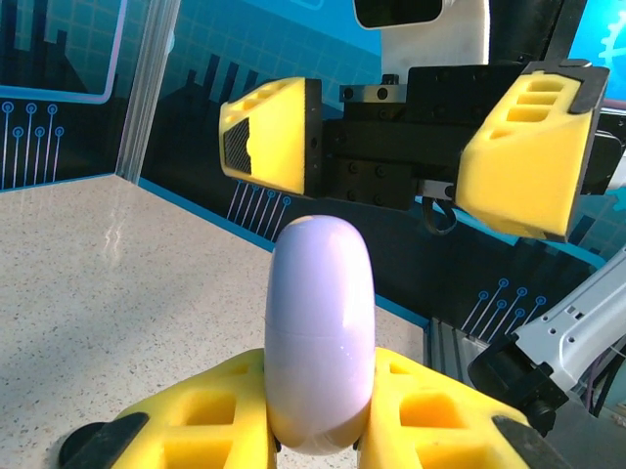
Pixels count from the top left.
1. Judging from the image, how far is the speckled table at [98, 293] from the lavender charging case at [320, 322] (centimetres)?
Approximately 49.0 centimetres.
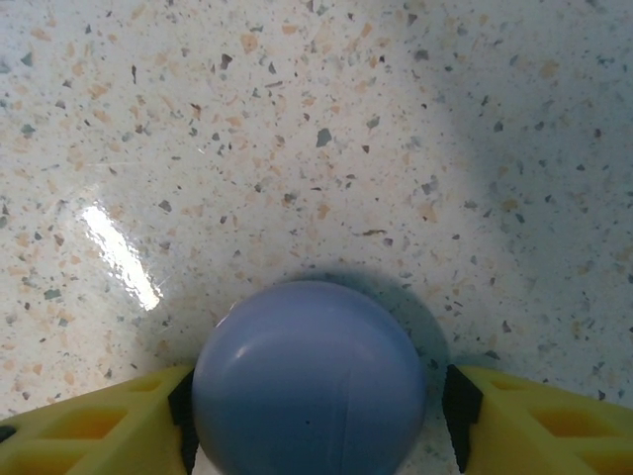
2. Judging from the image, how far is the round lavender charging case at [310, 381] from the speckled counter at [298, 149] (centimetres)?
Approximately 5.0 centimetres.
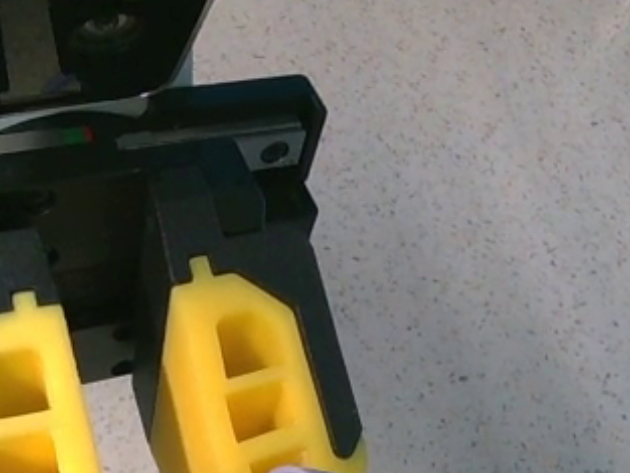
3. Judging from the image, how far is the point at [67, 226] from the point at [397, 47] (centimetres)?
Approximately 49.6 centimetres.
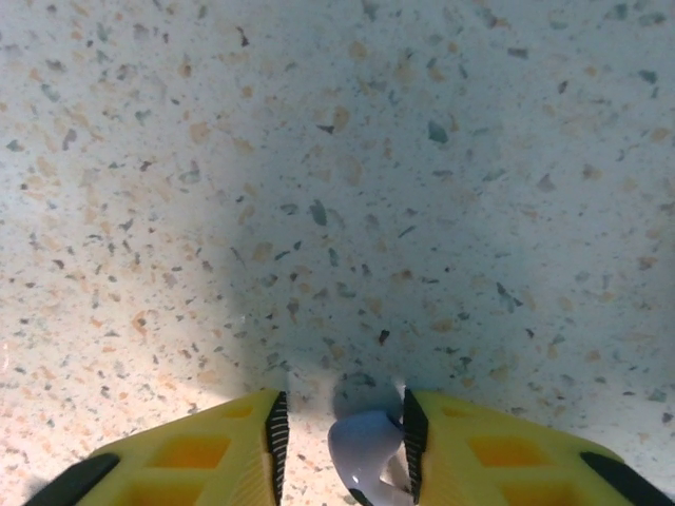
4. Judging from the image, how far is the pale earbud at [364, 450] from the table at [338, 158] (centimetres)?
Approximately 6.1 centimetres.
